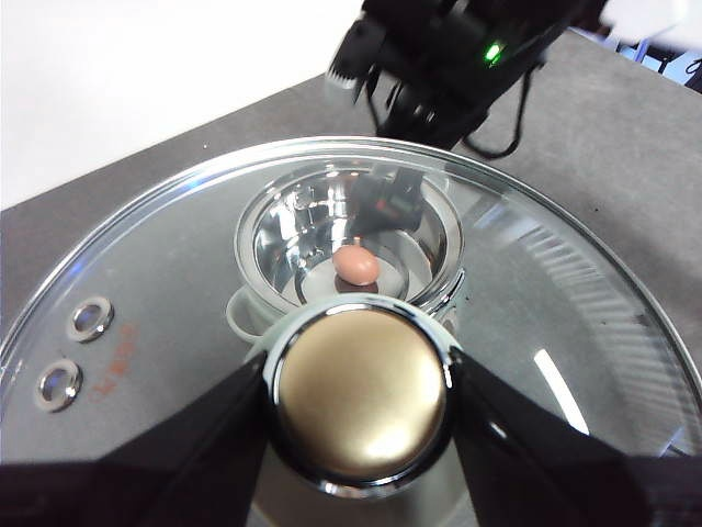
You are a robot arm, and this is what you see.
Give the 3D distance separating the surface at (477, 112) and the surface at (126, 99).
Estimated: 617 millimeters.
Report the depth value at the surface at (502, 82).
I'd estimate 310 millimeters.
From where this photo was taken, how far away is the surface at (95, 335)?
Looks like 186 millimeters.
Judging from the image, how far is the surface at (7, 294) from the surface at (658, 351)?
Approximately 727 millimeters.
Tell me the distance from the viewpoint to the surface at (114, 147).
About 787 millimeters from the camera.
